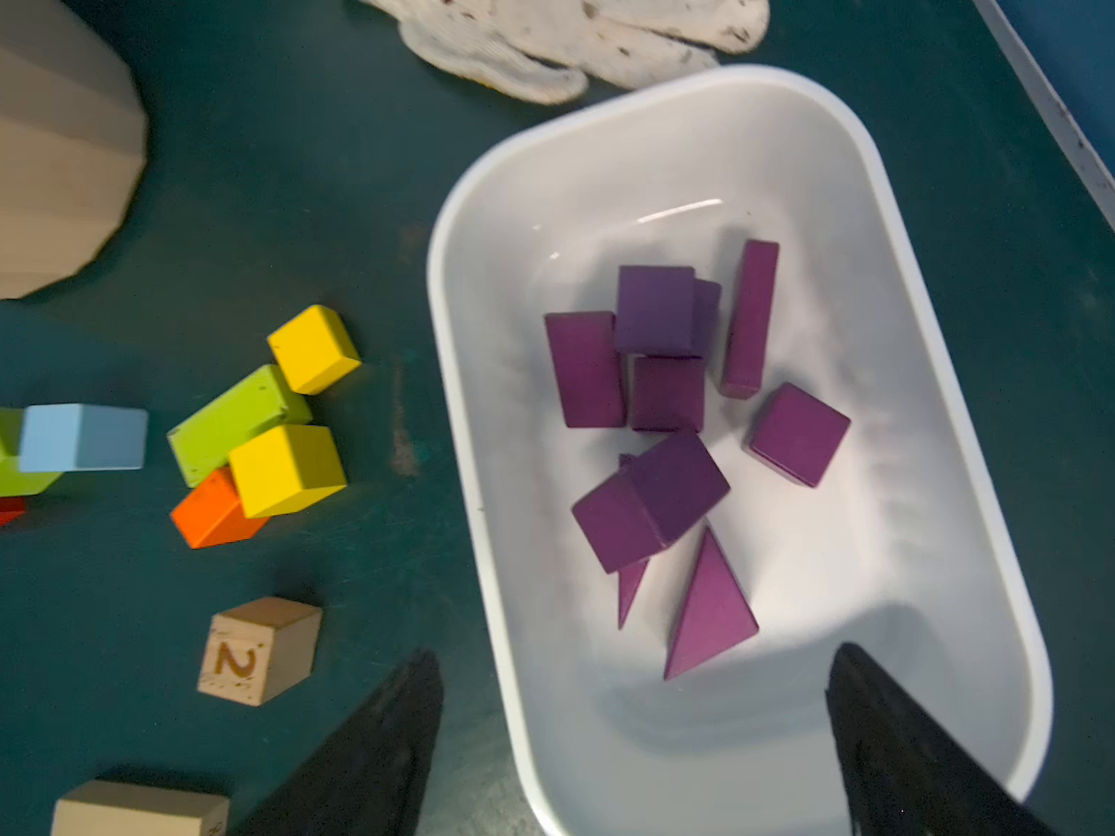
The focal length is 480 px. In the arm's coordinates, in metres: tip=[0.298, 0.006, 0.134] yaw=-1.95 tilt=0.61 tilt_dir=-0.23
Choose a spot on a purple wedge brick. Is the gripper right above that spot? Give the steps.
Purple wedge brick: pixel (745, 360)
Going straight down, the gripper lands at: (654, 569)
Gap right in the picture ≈ 0.038 m
Gap up in the picture ≈ 0.081 m
Picture right, in the arm's axes = (cos(yaw), sin(yaw)) = (cos(-1.95), sin(-1.95)) = (-0.370, -0.929)
Picture up, in the arm's axes = (-sin(yaw), cos(yaw)) = (0.929, -0.370)
Move = gap right × picture right + gap up × picture up = 0.038 × (-0.370, -0.929) + 0.081 × (0.929, -0.370) = (0.061, -0.065) m
Goal = tip + move = (0.298, 0.006) + (0.061, -0.065) = (0.359, -0.059) m
Length of the move = √(0.061² + (-0.065)²) = 0.089 m
Lined up (within 0.02 m)? 0.089 ≥ 0.02, so no
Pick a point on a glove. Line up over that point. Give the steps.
Glove: pixel (482, 40)
Going straight down, the gripper lands at: (654, 569)
Gap right in the picture ≈ -0.086 m
Gap up in the picture ≈ 0.242 m
Picture right, in the arm's axes = (cos(yaw), sin(yaw)) = (cos(-1.95), sin(-1.95)) = (-0.370, -0.929)
Picture up, in the arm's axes = (-sin(yaw), cos(yaw)) = (0.929, -0.370)
Move = gap right × picture right + gap up × picture up = -0.086 × (-0.370, -0.929) + 0.242 × (0.929, -0.370) = (0.257, -0.010) m
Goal = tip + move = (0.298, 0.006) + (0.257, -0.010) = (0.555, -0.004) m
Length of the move = √(0.257² + (-0.010)²) = 0.257 m
Lined up already (within 0.02 m)? 0.257 ≥ 0.02, so no
